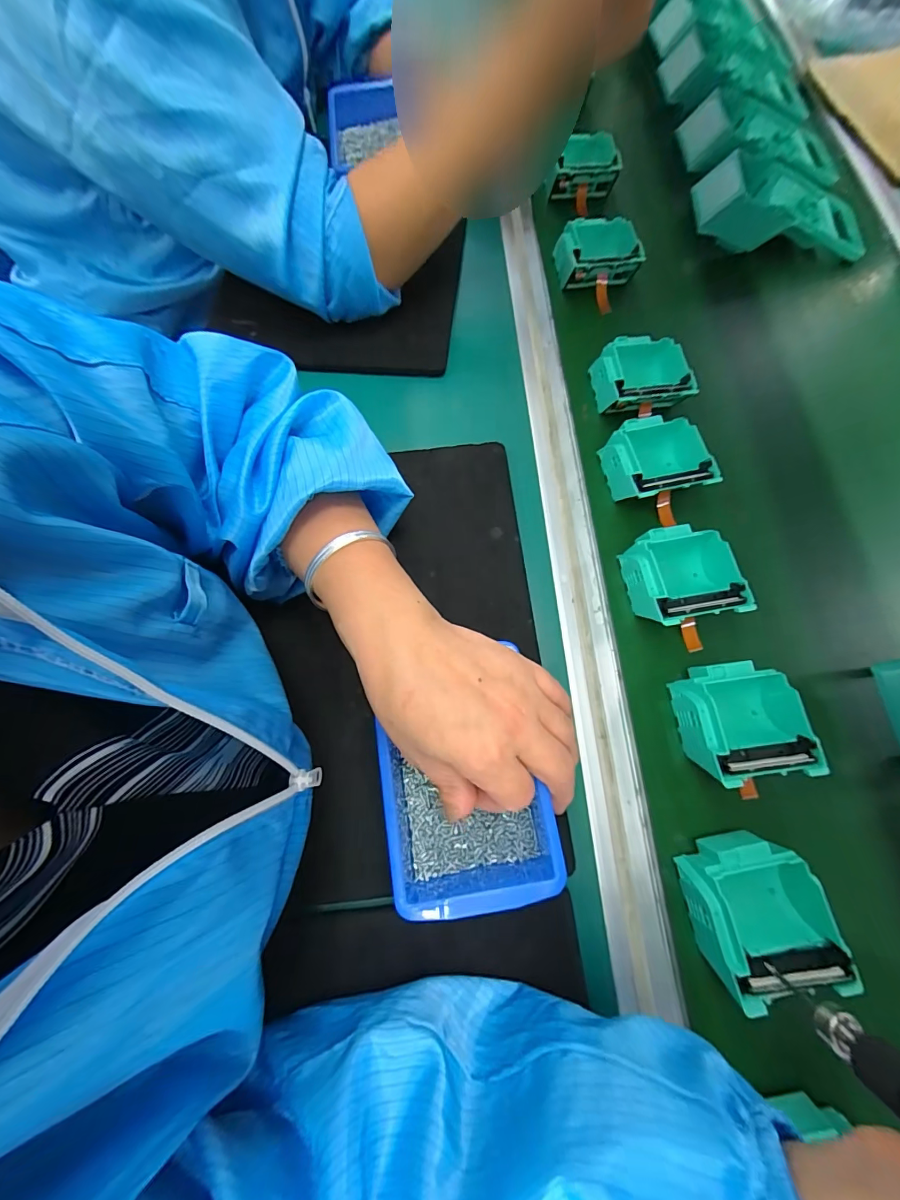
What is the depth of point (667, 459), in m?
0.358
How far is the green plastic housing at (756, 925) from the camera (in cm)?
27.2
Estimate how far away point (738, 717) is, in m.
0.291
